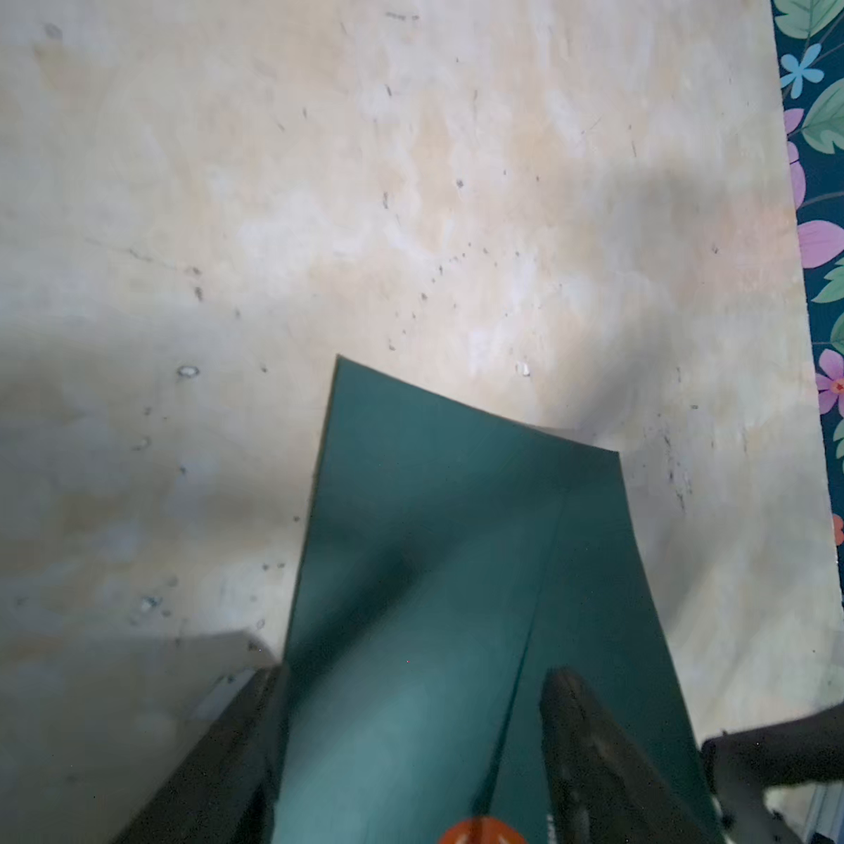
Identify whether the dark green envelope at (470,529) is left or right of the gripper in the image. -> right
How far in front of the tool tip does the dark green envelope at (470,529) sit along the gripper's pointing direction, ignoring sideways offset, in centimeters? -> 4.0 cm
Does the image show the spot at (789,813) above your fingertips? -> no
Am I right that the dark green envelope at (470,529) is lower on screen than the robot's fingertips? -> no
